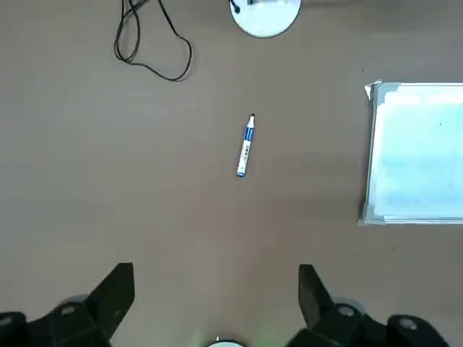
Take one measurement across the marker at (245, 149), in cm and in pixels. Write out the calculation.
Real size ~ 13.6 cm
Edges: (240, 176), (252, 113)
Apparent size = sqrt((252 - 240)**2 + (176 - 113)**2) = 64 px
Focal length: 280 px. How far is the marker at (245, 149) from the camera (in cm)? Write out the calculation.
Distance = focal length * real size / apparent size = 280 * 13.6 / 64 = 59.5 cm
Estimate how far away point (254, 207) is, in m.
0.63
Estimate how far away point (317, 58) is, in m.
0.57
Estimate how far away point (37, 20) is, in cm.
58.2
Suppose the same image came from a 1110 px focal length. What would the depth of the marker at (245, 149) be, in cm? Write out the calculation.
Distance = focal length * real size / apparent size = 1110 * 13.6 / 64 = 235.9 cm
